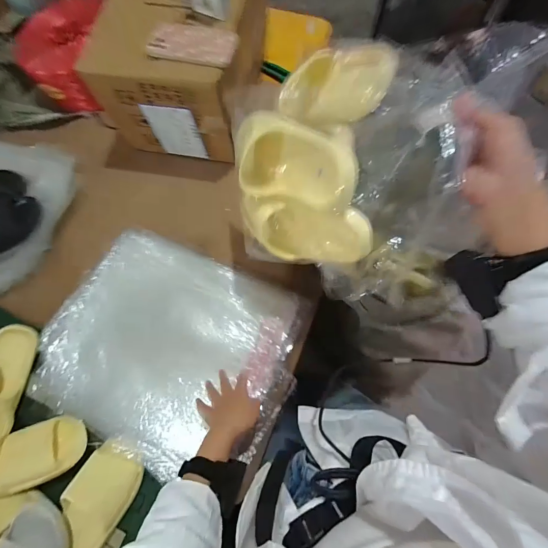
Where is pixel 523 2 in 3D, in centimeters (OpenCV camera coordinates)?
(95.0, -103.5, 118.9)

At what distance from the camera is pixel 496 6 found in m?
1.212

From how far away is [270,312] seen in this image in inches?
26.03

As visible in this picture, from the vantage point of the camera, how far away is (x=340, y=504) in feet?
1.035

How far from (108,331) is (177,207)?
1.645 feet

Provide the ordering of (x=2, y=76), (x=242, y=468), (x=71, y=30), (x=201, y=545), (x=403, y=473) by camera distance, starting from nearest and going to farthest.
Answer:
(x=403, y=473) < (x=201, y=545) < (x=242, y=468) < (x=71, y=30) < (x=2, y=76)

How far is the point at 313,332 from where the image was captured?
115.9cm

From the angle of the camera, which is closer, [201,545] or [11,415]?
[201,545]

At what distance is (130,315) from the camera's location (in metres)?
0.641

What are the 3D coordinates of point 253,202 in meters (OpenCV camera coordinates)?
(-0.029, -0.101, 0.443)

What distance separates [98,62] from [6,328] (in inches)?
20.60

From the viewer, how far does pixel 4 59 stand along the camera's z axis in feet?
2.907

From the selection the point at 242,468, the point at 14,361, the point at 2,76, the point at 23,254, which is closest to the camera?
the point at 242,468

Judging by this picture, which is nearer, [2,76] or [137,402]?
[137,402]

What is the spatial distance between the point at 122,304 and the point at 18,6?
76.32 inches

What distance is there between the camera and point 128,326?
0.637m

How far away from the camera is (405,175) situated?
0.343m

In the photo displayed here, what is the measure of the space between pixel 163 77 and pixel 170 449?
0.682 metres

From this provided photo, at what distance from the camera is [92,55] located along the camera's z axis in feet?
1.881

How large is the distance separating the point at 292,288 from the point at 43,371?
1.686 ft

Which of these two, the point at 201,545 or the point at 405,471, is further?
the point at 201,545

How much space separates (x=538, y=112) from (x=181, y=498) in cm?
186.1

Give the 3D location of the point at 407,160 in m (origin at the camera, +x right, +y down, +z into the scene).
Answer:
(0.142, -0.120, 0.332)
